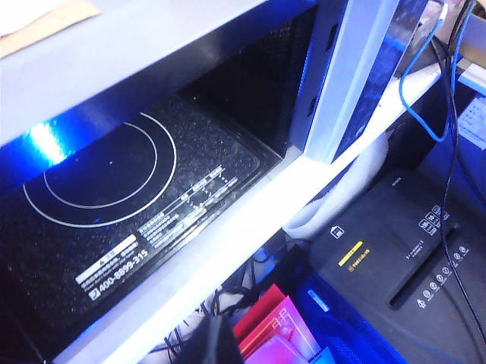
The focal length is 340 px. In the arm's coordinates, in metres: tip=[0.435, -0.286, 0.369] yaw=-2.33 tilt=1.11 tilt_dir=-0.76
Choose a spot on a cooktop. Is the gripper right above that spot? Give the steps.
Cooktop: at (88, 227)
Where the gripper would land: below the picture
Gap right in the picture ~ -0.148 m
Gap up in the picture ~ 0.130 m
Picture right, in the arm's axes = (cos(yaw), sin(yaw)) = (cos(-2.33), sin(-2.33)) = (-0.688, -0.725)
Picture up, in the arm's axes = (-sin(yaw), cos(yaw)) = (0.725, -0.688)
Move = gap right * picture right + gap up * picture up = -0.148 * (-0.688, -0.725) + 0.130 * (0.725, -0.688) = (0.196, 0.018) m
New position = tip + move = (0.435, -0.286) + (0.196, 0.018) = (0.631, -0.268) m
Distance to move = sqrt(0.196**2 + 0.018**2) = 0.197 m
Lined up (within 0.02 m)? 0.197 >= 0.02, so no
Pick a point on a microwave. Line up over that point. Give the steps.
Microwave: at (164, 115)
Where the gripper would land: below the picture
Gap right in the picture ~ -0.097 m
Gap up in the picture ~ 0.279 m
Picture right, in the arm's axes = (cos(yaw), sin(yaw)) = (cos(-2.33), sin(-2.33)) = (-0.688, -0.725)
Picture up, in the arm's axes = (-sin(yaw), cos(yaw)) = (0.725, -0.688)
Move = gap right * picture right + gap up * picture up = -0.097 * (-0.688, -0.725) + 0.279 * (0.725, -0.688) = (0.269, -0.122) m
New position = tip + move = (0.435, -0.286) + (0.269, -0.122) = (0.704, -0.408) m
Distance to move = sqrt(0.269**2 + (-0.122)**2) = 0.295 m
Lined up already (within 0.02 m)? 0.295 >= 0.02, so no
